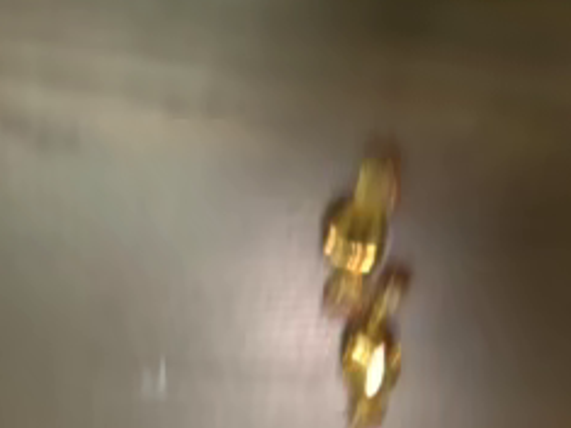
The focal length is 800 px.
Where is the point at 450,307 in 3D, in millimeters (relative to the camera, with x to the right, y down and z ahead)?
(59, 33, 274)

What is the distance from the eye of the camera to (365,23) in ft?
0.851

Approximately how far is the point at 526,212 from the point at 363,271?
0.060 metres

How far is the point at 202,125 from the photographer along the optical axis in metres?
0.268

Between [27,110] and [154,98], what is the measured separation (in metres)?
0.040

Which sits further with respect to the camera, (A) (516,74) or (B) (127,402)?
(B) (127,402)

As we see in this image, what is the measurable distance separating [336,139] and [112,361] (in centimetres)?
10.9

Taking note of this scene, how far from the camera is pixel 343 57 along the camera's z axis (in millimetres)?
262

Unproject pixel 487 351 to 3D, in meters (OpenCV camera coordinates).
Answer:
(0.072, 0.049, 0.275)

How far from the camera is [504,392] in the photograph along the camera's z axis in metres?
0.278

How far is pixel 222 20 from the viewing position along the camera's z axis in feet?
0.860

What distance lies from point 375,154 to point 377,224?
24mm

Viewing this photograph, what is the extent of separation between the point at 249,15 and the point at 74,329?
0.396 feet

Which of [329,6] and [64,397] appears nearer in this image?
[329,6]

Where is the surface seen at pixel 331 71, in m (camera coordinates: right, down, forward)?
(0.016, -0.046, 0.263)

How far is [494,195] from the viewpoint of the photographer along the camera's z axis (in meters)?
0.266

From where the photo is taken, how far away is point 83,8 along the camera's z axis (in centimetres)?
26.4

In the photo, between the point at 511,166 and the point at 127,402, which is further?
the point at 127,402

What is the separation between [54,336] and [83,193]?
51 mm

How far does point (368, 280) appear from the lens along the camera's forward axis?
27.3cm

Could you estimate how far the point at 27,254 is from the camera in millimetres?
278
